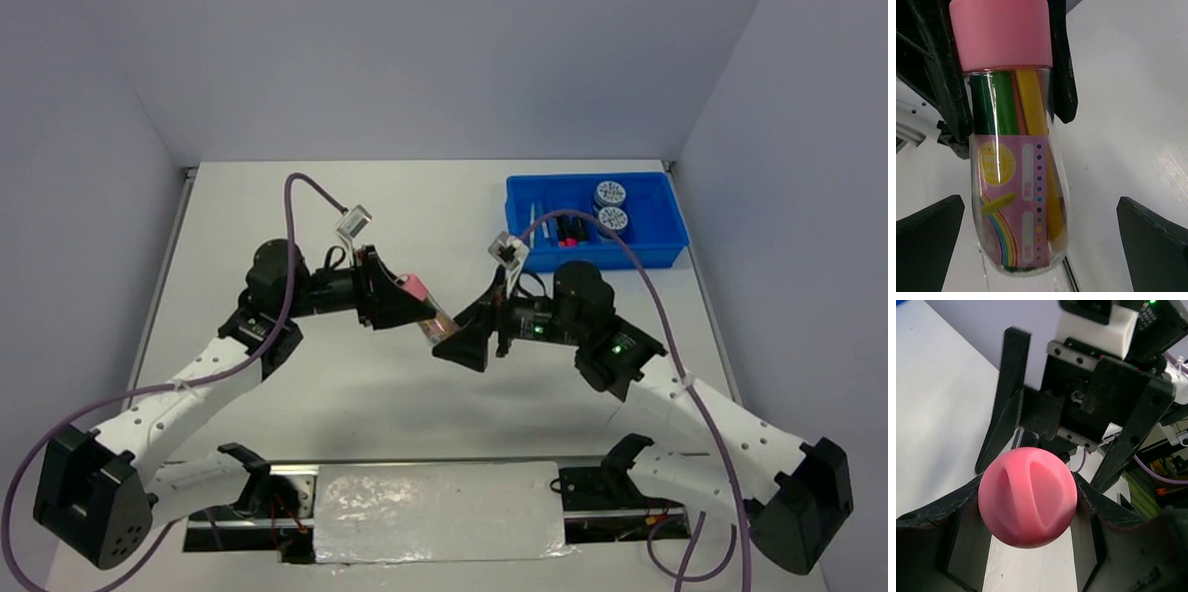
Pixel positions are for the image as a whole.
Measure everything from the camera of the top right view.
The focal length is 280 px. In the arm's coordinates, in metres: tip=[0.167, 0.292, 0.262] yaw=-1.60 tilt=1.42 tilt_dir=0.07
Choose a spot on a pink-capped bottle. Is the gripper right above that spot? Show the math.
Pink-capped bottle: at (1012, 175)
Where the gripper would land: (1038, 201)
Offset right in the image ≈ 0.011 m, ignoring height (the point only appears left of the landing spot because of the viewpoint)
Offset up in the image ≈ -0.003 m
Image right, in the arm's axes = (cos(yaw), sin(yaw)) = (cos(-1.60), sin(-1.60)) = (-0.029, -1.000)
Image up, in the arm's axes = (-sin(yaw), cos(yaw)) = (1.000, -0.029)
Move = offset right · image right + offset up · image up = 0.011 · (-0.029, -1.000) + (-0.003) · (1.000, -0.029) = (-0.003, -0.011) m
Goal = tip + move = (0.167, 0.292) + (-0.003, -0.011) = (0.164, 0.281) m
Distance to move = √((-0.003)² + (-0.011)²) = 0.011 m
Lined up (within 0.02 m)? 0.011 < 0.02, so yes
